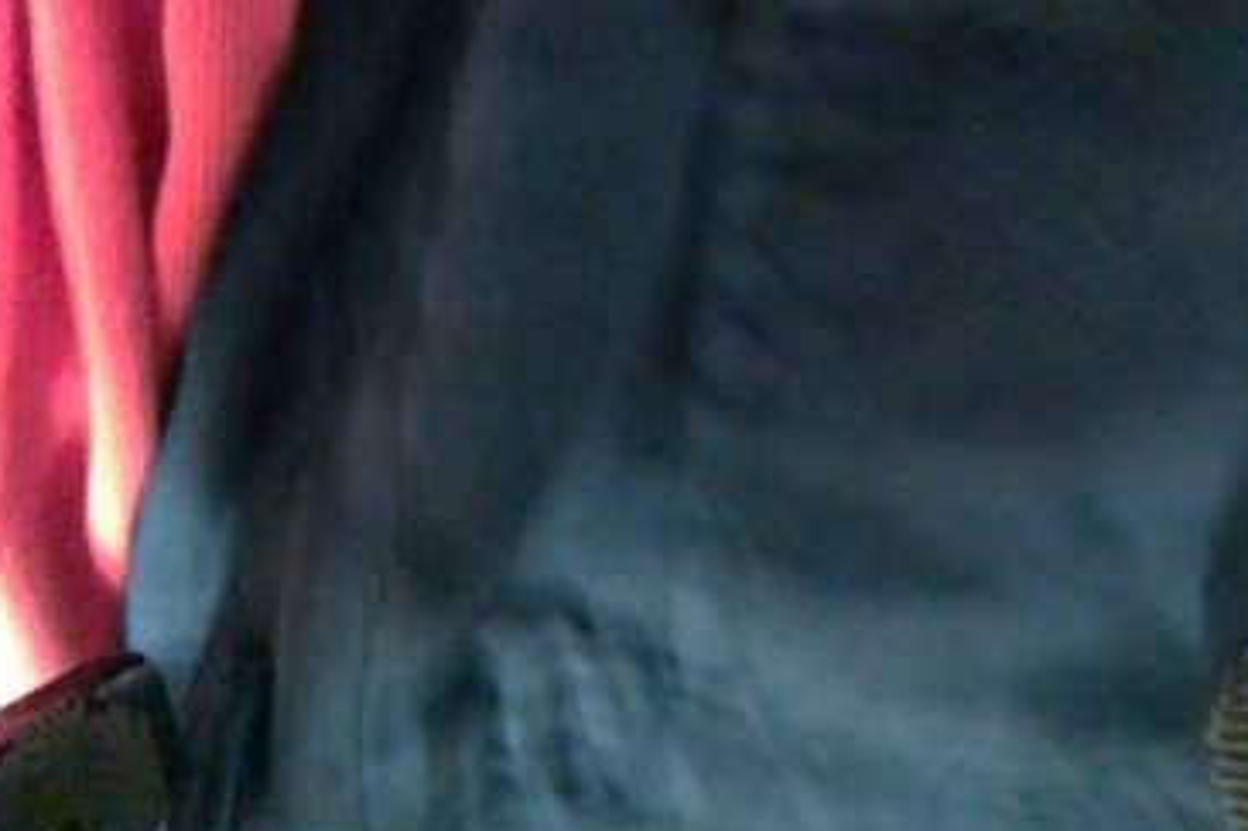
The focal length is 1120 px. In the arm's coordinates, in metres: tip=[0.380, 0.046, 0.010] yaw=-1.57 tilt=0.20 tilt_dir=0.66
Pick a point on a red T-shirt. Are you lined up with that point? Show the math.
Red T-shirt: pixel (111, 107)
Where the gripper would land: (708, 615)
Offset right in the picture ≈ -0.045 m
Offset up in the picture ≈ 0.050 m
Picture right, in the arm's axes = (cos(yaw), sin(yaw)) = (cos(-1.57), sin(-1.57)) = (0.001, -1.000)
Picture up, in the arm's axes = (-sin(yaw), cos(yaw)) = (1.000, 0.001)
Move = offset right × picture right + offset up × picture up = -0.045 × (0.001, -1.000) + 0.050 × (1.000, 0.001) = (0.050, 0.045) m
Goal = tip + move = (0.380, 0.046) + (0.050, 0.045) = (0.430, 0.091) m
Distance to move = √(0.050² + 0.045²) = 0.067 m
Lined up (within 0.02 m)? 0.067 ≥ 0.02, so no
